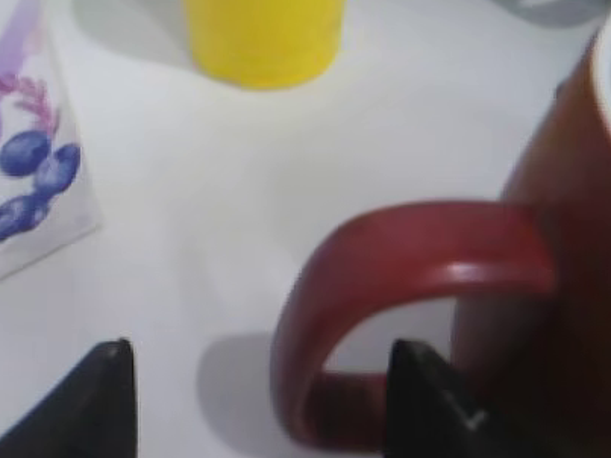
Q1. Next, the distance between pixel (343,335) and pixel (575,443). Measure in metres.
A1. 0.036 m

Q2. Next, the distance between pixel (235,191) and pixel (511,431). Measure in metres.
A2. 0.120 m

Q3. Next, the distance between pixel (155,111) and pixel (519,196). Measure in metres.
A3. 0.135 m

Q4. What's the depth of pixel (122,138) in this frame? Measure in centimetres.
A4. 21.3 cm

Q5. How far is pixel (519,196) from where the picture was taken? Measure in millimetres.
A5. 115 mm

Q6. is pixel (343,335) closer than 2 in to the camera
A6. No

